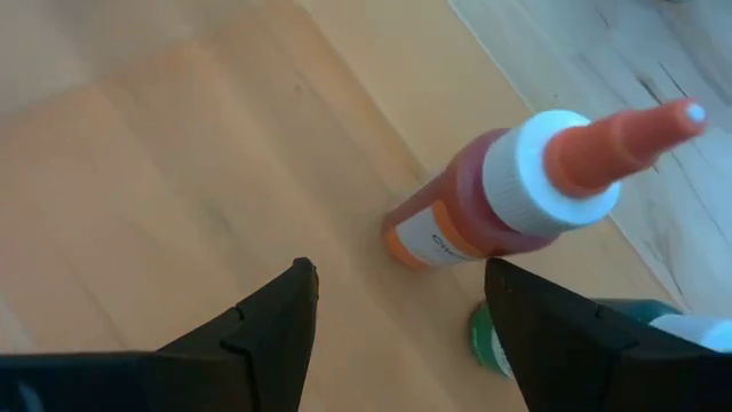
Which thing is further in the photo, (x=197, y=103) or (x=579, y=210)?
(x=197, y=103)

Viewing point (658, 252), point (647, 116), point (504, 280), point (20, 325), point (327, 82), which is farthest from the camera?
point (658, 252)

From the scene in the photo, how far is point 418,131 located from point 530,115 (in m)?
0.067

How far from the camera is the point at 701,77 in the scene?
237mm

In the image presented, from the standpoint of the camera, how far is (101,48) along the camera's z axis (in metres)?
0.161

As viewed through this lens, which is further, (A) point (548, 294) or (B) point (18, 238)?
(B) point (18, 238)

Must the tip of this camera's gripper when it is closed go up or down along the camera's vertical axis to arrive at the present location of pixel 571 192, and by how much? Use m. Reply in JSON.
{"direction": "up", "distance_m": 0.022}

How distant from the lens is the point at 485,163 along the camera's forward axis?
0.298 ft

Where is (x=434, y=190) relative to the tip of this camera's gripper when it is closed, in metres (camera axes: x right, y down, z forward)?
(0.010, -0.024, 0.007)

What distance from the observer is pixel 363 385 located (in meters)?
0.155

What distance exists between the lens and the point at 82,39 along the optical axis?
160 mm

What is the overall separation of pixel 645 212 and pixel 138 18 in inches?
10.88

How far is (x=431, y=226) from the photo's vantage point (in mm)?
117

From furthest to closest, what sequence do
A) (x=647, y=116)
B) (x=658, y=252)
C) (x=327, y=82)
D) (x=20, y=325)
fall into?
(x=658, y=252), (x=327, y=82), (x=20, y=325), (x=647, y=116)

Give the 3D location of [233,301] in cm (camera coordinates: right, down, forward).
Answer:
(-5.5, 3.8, 15.1)

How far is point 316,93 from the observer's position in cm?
17.8

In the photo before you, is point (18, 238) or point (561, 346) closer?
point (561, 346)

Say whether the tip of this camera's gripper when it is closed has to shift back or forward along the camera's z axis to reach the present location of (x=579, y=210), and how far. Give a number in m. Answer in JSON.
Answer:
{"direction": "back", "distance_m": 0.030}

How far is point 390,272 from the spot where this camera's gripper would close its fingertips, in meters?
0.059

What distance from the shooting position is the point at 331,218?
167 mm

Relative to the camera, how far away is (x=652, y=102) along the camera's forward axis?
0.734 ft

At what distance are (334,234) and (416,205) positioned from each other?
0.051 m

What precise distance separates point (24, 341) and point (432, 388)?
158mm

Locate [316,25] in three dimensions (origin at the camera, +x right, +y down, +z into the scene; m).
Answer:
(-0.026, -0.092, 0.185)

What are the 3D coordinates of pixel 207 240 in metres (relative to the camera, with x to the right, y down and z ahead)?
(-0.066, 0.013, 0.154)

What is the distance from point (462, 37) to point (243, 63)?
0.385 feet

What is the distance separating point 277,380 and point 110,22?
0.582ft
